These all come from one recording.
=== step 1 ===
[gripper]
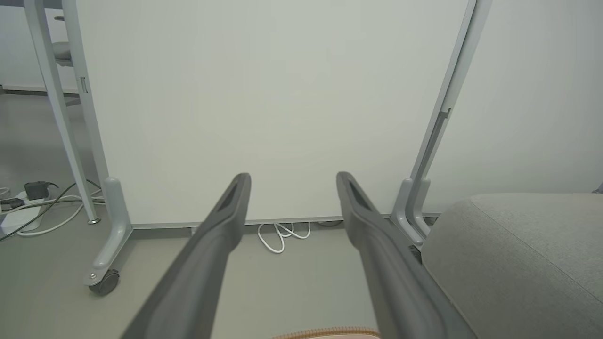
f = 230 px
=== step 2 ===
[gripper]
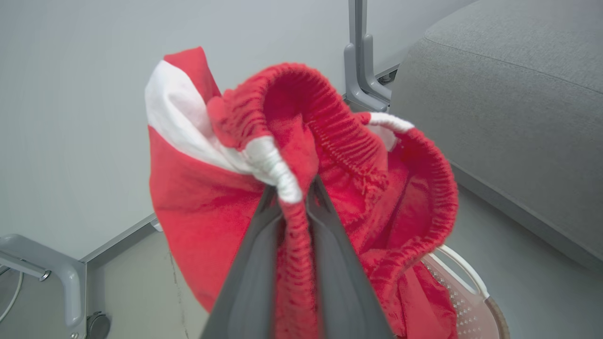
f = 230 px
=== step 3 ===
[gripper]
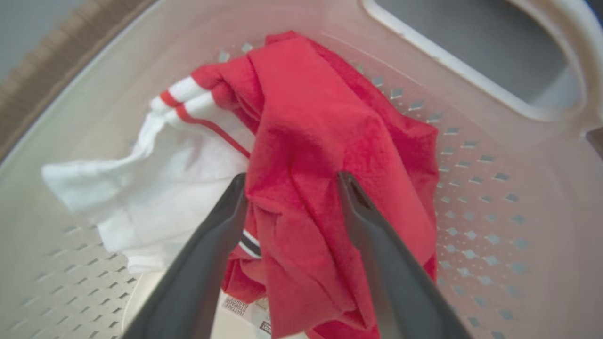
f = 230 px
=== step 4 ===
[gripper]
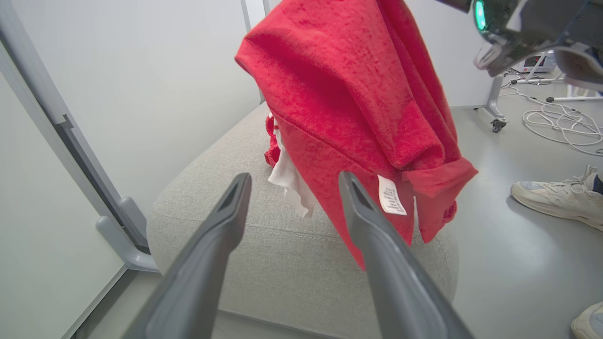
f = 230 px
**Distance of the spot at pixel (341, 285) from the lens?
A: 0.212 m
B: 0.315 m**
B

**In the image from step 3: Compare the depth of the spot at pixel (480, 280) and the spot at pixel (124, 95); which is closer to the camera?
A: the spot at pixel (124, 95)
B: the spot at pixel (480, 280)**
A

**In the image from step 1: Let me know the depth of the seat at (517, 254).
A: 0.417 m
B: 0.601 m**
A

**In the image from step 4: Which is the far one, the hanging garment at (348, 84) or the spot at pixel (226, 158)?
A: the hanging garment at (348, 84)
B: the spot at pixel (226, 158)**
B

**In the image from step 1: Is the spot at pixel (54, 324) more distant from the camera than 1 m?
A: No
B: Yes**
A

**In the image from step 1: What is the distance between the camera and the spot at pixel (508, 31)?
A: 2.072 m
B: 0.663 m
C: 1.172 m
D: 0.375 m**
B

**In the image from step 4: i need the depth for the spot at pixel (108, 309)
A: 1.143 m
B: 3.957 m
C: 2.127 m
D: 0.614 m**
D

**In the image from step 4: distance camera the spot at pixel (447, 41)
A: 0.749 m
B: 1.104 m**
B

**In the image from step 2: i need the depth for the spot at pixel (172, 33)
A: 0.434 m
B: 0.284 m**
A

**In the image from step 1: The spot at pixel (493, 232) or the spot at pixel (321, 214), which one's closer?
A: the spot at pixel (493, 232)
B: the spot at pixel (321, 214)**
A

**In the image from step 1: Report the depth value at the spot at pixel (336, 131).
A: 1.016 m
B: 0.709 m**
B

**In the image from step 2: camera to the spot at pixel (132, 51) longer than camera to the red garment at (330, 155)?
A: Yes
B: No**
A

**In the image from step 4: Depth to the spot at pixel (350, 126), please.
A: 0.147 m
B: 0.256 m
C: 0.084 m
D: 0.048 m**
A

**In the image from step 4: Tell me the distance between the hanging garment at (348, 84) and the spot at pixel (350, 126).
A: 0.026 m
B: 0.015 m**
A

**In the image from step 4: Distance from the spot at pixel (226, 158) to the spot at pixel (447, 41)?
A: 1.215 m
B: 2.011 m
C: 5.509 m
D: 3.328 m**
A

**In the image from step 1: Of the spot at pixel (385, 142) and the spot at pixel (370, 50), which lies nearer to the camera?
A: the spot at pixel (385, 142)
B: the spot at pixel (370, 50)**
B

